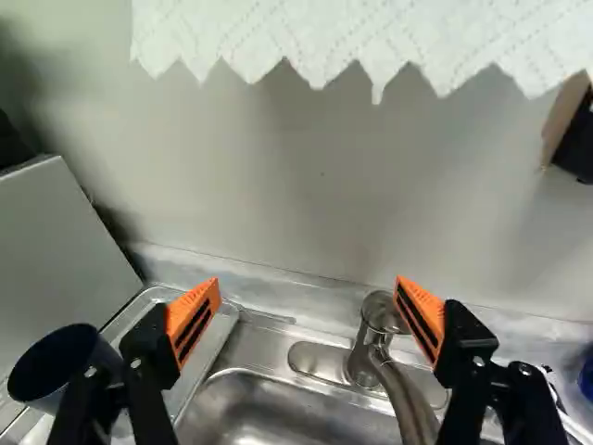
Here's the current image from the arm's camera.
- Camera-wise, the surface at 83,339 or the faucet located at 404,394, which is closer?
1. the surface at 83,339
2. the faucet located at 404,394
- 2. the faucet located at 404,394
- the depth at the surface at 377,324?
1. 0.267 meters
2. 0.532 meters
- 1. 0.267 meters
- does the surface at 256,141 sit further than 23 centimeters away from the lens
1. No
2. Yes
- 2. Yes
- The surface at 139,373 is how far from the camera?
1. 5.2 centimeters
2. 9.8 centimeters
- 2. 9.8 centimeters
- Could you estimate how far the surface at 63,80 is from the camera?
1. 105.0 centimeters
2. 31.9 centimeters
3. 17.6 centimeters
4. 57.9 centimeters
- 2. 31.9 centimeters
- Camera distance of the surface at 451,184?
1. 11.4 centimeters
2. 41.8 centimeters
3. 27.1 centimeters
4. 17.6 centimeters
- 3. 27.1 centimeters
